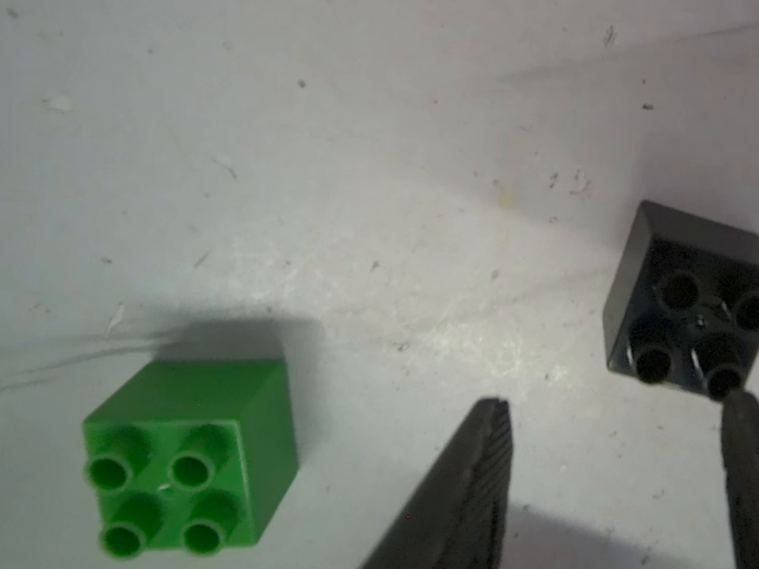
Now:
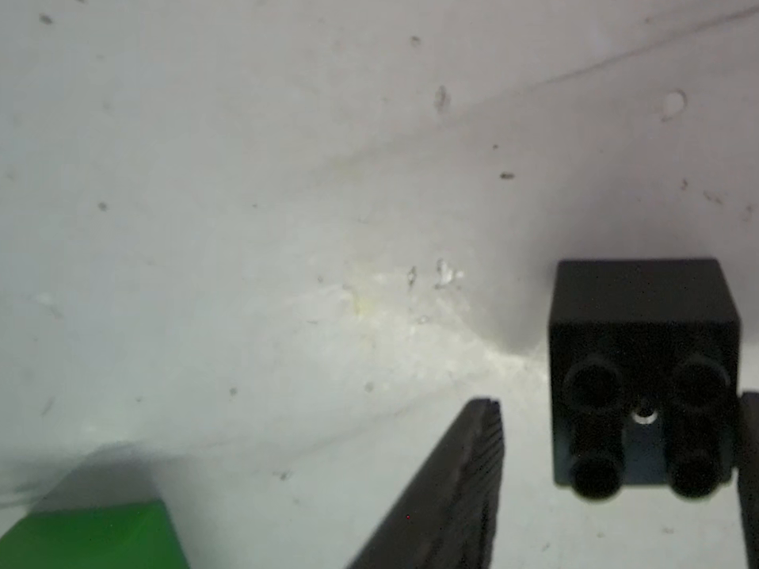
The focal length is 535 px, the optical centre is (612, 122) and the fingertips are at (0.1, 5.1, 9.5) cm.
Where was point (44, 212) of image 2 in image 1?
[248, 82]
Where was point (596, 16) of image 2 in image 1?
out of view
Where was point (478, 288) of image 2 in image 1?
[604, 199]
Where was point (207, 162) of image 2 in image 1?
[404, 58]
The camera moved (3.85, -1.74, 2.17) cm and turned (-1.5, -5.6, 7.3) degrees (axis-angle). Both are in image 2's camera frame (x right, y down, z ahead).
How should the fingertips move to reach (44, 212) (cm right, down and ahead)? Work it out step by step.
Match in image 1: (248, 82)
Lens distortion: small
Without the rotation = (248, 82) rotated by (1.5, 5.6, -7.3) degrees = (317, 111)
Parallax in x = 317 - 44 = 273 px
Pixels from centre = 317 - 612 = -295 px
Depth = (focal length * move right - pixels from centre * move ahead) / parallax = (535 * 3.85 - (-295) * 2.17) / 273 = (2059.75 - (-640.15)) / 273 = 2699.9 / 273 = 9.9 cm
Right of the camera = (x - centre x) * depth / focal length = (44 - 612) * 9.9 / 535 = -10.5 cm
Down from the camera = (y - centre y) * depth / focal length = (212 - 122) * 9.9 / 535 = 1.7 cm
From the fingertips = (right, down, depth) - fingertips = (-10.5, 1.7, 9.9) - (0.1, 5.1, 9.5) = (-10.6, -3.4, 0.4) cm
Would closing now pinch that exact spot? no
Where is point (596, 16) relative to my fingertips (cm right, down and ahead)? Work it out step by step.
Match in image 1: out of view, so can't triangulate
Depth by eye: about 9.2 cm
Right of the camera = (x - centre x) * depth / focal length = (596 - 612) * 9.2 / 535 = -0.3 cm
Down from the camera = (y - centre y) * depth / focal length = (16 - 122) * 9.2 / 535 = -1.8 cm
From the fingertips = (right, down, depth) - fingertips = (-0.3, -1.8, 9.2) - (0.1, 5.1, 9.5) = (-0.4, -6.9, -0.3) cm
Would closing now pinch that exact spot? no
